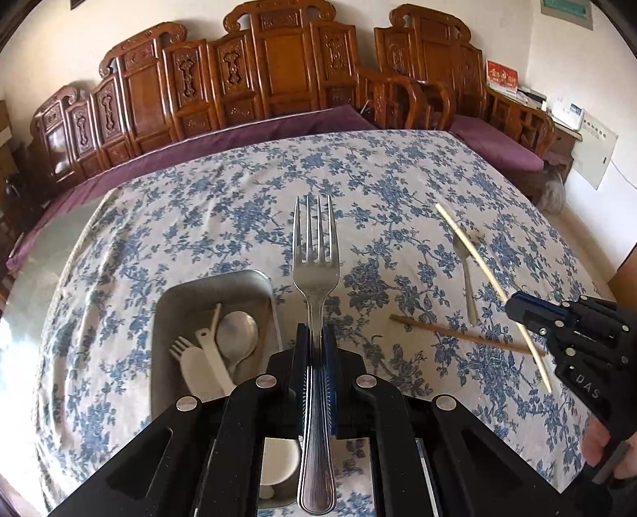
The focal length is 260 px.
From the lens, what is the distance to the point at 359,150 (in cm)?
51.9

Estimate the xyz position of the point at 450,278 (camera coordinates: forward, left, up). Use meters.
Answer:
(0.287, -0.163, -0.023)

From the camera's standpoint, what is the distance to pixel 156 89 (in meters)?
0.85

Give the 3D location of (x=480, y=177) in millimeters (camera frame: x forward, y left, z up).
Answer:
(451, -345, 175)

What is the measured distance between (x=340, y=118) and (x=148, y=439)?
113.2 cm

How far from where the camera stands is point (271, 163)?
19.34 inches

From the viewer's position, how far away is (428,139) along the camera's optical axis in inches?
22.68

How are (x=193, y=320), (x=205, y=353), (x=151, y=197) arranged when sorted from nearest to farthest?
(x=205, y=353)
(x=193, y=320)
(x=151, y=197)

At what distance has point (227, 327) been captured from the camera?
236mm

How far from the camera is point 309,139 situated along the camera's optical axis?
0.57m

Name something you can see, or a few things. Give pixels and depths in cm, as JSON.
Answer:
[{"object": "metal fork", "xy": [316, 279], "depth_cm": 14.5}, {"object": "metal spoon", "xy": [238, 339], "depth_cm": 23.0}, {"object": "brown chopstick", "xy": [450, 333], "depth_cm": 24.0}, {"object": "grey metal tray", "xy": [166, 301], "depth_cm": 22.5}]

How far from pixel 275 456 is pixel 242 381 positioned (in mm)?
82

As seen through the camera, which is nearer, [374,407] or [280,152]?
[374,407]

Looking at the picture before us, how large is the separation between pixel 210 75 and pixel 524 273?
1.33 metres

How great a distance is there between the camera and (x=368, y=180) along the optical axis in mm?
433

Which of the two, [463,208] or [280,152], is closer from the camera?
[463,208]

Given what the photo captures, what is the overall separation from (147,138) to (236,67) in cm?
56.3

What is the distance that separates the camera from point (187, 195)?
44.4 cm
